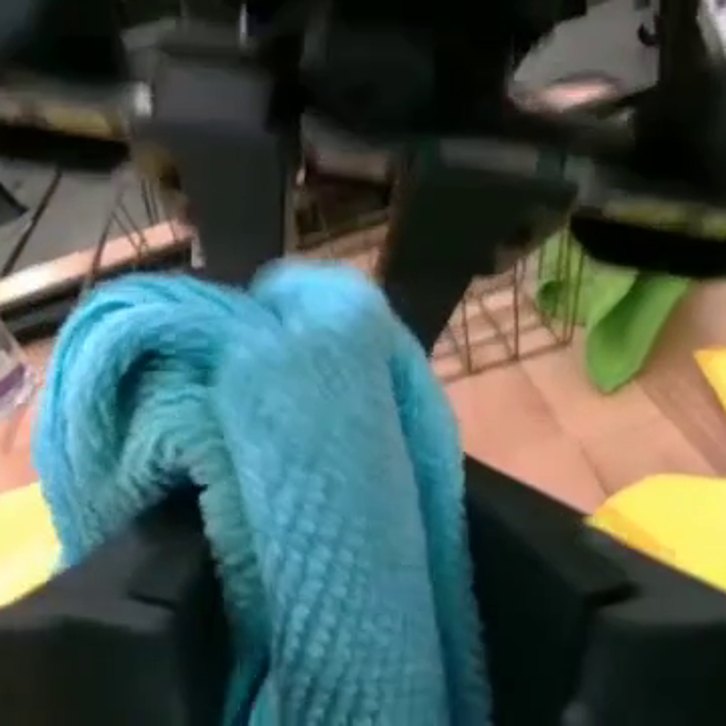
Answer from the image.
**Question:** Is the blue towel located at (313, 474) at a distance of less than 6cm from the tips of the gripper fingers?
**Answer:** Yes

